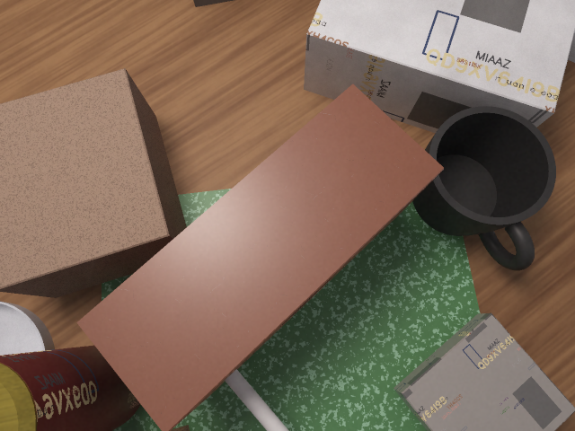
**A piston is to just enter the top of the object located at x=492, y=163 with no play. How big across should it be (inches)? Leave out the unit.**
2.6

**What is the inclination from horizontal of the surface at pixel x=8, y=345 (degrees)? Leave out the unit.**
0

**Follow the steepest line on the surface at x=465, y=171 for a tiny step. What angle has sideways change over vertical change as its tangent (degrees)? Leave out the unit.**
90

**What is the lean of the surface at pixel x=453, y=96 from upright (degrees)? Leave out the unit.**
0

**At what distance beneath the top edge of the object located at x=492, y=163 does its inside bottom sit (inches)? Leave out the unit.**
2.2

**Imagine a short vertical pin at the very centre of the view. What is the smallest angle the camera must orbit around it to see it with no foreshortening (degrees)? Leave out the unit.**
76

